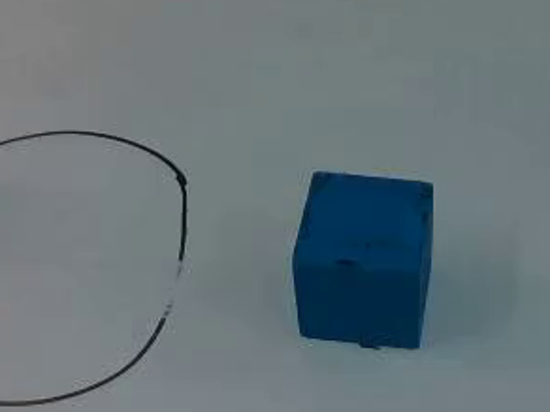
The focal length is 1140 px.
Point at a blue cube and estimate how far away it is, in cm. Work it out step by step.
Pixel: (362, 260)
Edge pixels: (353, 342), (370, 175)
Size in the image = √((370 − 353)² + (342 − 175)²) = 168 px
Physical size ≈ 6.8 cm
Depth = focal length × physical size ÷ size in the image = 1140 × 6.8 ÷ 168 = 46.1 cm
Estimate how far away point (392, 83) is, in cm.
57.7
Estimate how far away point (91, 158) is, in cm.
54.4
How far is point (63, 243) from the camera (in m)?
0.508
